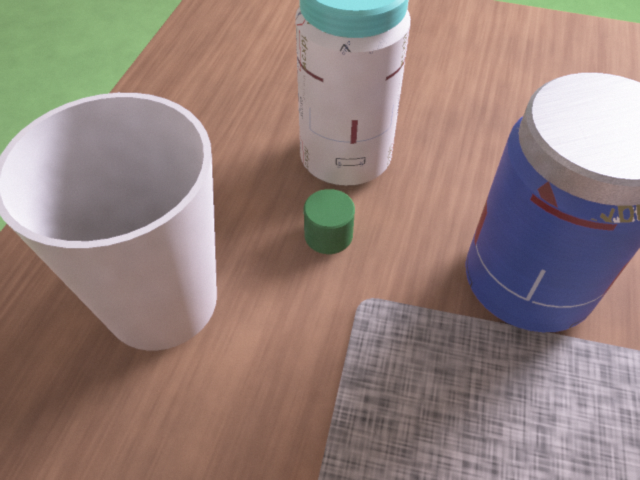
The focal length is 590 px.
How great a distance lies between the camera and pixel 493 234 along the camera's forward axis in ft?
0.917

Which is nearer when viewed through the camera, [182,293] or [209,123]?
[182,293]

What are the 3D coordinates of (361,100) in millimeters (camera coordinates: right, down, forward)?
(22, -75, 314)

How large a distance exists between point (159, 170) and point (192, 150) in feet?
0.112

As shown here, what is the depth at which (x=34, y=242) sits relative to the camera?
0.215 meters

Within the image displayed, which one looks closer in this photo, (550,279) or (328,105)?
(550,279)

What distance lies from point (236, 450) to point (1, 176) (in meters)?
0.158

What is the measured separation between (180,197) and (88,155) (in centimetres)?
4.8

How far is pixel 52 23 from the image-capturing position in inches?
69.74

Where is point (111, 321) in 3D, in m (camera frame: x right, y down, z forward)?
(-0.098, 0.038, 0.276)

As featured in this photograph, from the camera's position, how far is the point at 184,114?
0.254 m

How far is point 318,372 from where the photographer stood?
299 mm

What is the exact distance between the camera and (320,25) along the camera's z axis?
28.7cm

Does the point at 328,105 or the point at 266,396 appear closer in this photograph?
the point at 266,396

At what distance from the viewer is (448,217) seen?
1.180 feet

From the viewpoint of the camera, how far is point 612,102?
243mm

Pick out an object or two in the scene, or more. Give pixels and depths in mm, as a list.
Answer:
- cup (115,192): 296 mm

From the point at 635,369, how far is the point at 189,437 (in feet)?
0.738
